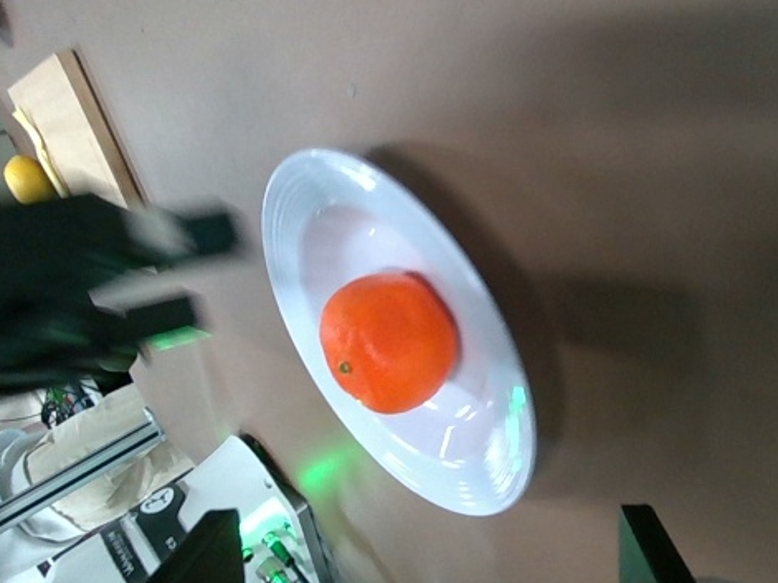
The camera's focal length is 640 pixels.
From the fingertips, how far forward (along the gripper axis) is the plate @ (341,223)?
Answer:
19.8 cm
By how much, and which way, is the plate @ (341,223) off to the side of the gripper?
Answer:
left 6.1 cm
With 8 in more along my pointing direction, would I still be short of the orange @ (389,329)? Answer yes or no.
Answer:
no
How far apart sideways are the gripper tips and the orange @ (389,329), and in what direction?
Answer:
left 3.0 cm
